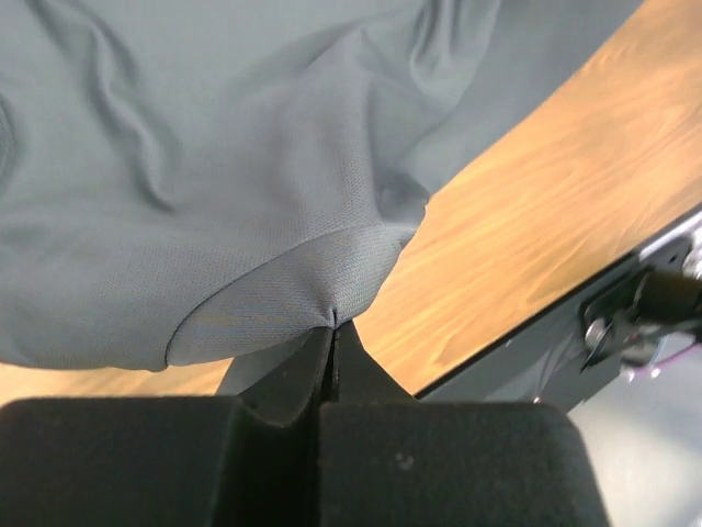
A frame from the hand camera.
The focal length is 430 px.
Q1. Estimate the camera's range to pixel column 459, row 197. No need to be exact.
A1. It's 325 millimeters away.

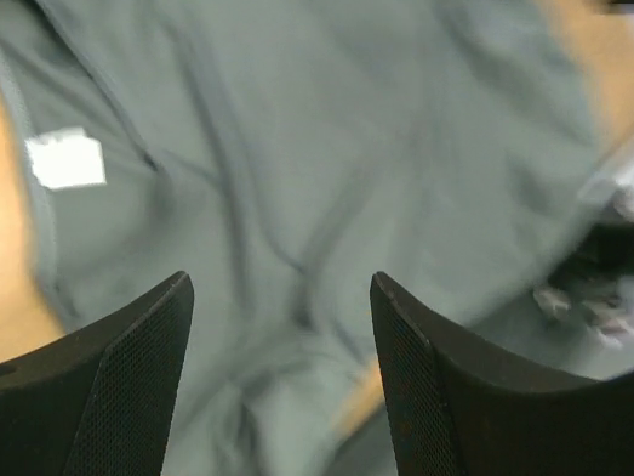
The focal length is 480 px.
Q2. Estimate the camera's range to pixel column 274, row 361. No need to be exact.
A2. It's 320 millimeters away.

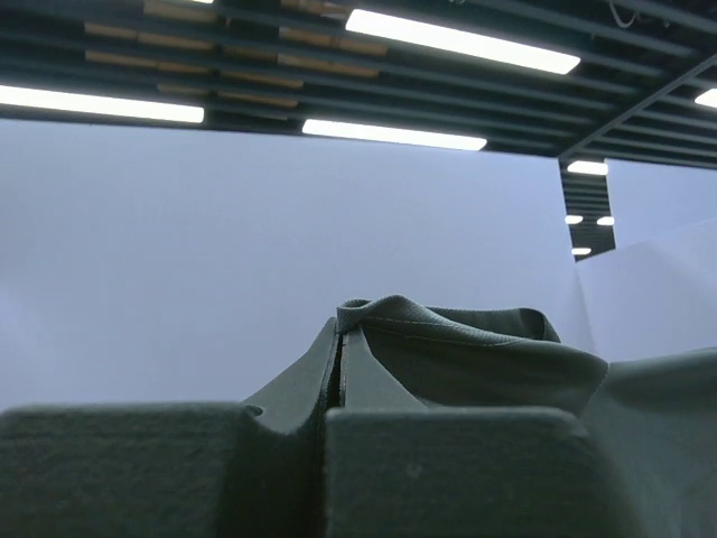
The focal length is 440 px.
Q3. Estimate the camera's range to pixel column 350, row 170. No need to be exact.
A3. It's 937 millimeters away.

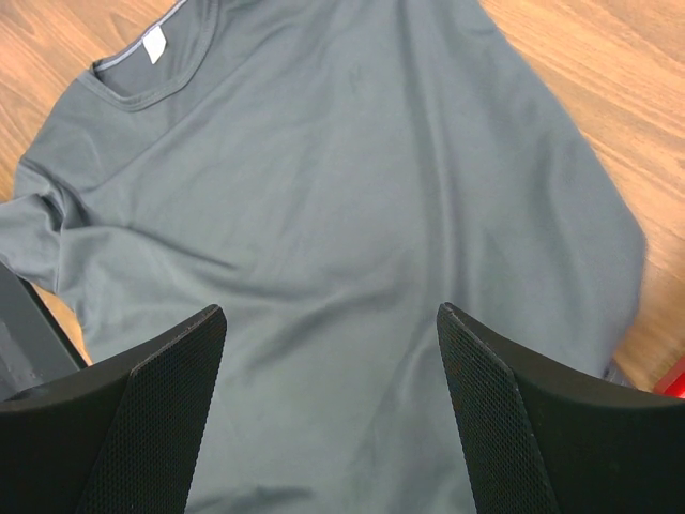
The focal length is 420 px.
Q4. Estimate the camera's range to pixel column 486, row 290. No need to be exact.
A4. It's 267 millimeters away.

